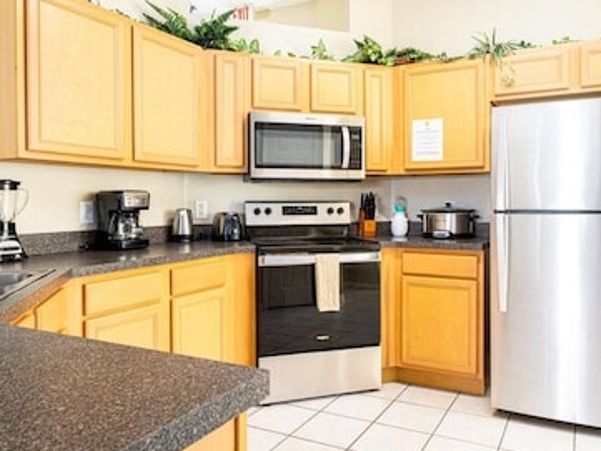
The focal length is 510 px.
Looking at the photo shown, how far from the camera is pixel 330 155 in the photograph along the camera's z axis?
321 cm

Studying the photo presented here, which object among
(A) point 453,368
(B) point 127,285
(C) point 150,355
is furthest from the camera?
(A) point 453,368

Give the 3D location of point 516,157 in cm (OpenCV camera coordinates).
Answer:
(111, -35, 250)

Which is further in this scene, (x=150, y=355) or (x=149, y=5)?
(x=149, y=5)

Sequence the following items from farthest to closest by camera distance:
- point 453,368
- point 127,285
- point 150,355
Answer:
1. point 453,368
2. point 127,285
3. point 150,355

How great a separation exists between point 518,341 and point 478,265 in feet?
1.56

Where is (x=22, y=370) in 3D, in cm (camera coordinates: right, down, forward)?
(-43, 22, 85)

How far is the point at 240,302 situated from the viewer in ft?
9.54

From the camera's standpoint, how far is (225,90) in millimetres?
3074

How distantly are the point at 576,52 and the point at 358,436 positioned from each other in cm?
235

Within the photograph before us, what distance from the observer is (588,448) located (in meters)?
2.27

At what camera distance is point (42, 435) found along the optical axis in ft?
1.97

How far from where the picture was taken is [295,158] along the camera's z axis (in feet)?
10.5

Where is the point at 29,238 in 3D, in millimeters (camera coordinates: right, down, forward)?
(-1271, 59, 2538)

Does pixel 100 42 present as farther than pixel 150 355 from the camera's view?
Yes

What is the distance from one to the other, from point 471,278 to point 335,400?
1045mm

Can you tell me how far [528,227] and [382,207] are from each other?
1.31 metres

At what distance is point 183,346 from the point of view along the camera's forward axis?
104 inches

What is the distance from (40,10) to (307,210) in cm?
186

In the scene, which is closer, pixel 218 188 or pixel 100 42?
pixel 100 42

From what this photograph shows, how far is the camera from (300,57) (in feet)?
10.8

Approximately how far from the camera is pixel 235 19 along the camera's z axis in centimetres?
376

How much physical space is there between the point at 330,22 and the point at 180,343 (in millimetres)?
2831
